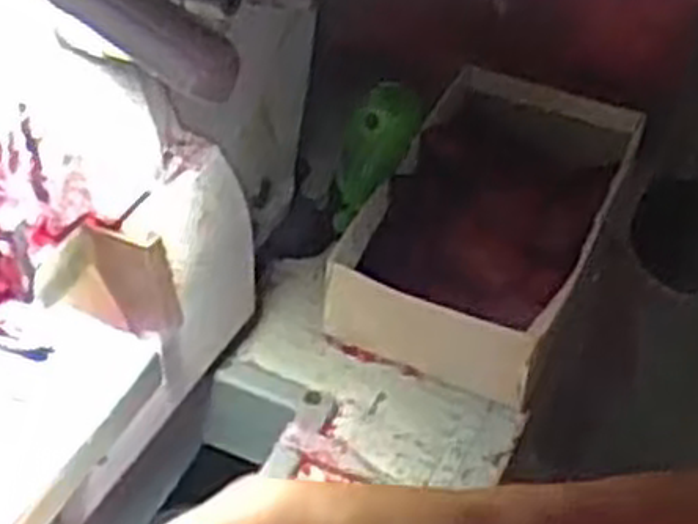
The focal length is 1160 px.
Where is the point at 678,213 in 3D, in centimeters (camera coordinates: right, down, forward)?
(22.5, -3.3, 79.6)

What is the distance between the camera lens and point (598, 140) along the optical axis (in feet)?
1.985

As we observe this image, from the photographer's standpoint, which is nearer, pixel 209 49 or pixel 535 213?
pixel 209 49

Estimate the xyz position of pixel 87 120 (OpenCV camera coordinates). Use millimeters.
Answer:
(-91, -49, 403)

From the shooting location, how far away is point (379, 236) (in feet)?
1.756

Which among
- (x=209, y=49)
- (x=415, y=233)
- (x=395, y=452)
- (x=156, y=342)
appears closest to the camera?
(x=209, y=49)

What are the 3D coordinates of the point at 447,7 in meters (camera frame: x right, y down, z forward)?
(0.053, -0.137, 0.625)

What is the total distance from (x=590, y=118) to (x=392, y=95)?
0.464 ft

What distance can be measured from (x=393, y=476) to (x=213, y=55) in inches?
8.89

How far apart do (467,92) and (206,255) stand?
0.217m

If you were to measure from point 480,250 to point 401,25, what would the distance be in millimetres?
164

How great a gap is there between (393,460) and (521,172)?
175 mm

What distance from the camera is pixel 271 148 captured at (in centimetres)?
54.3

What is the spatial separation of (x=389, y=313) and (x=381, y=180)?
67 millimetres

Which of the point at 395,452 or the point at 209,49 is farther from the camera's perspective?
the point at 395,452

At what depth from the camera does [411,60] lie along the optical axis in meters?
0.654

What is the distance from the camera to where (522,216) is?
0.571 m

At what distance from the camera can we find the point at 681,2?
1.873ft

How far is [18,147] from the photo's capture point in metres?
0.371

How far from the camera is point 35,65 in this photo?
1.254ft

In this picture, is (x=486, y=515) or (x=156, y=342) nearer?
(x=486, y=515)

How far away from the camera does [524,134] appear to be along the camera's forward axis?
23.83 inches

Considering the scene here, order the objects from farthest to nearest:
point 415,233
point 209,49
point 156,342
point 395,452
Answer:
point 415,233 → point 395,452 → point 156,342 → point 209,49
